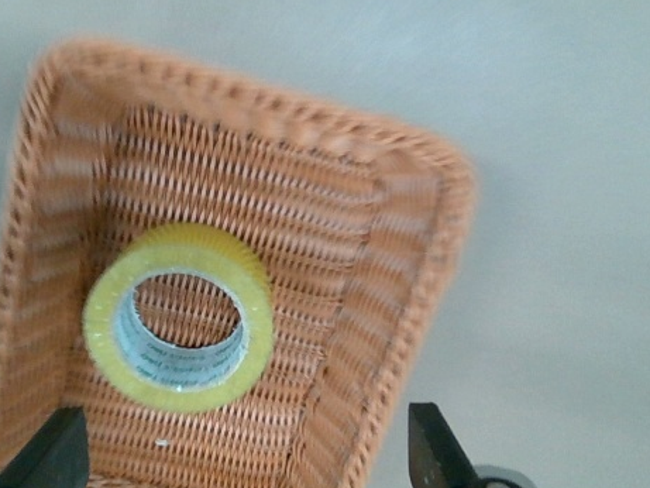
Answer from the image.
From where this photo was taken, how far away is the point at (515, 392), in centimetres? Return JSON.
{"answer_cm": 39.9}
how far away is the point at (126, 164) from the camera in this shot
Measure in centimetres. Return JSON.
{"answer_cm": 32.0}
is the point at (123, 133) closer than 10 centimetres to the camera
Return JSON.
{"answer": false}
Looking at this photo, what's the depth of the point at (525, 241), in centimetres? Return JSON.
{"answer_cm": 36.4}
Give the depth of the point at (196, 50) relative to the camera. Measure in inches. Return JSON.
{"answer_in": 12.2}
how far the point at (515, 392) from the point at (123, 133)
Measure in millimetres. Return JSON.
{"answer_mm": 317}
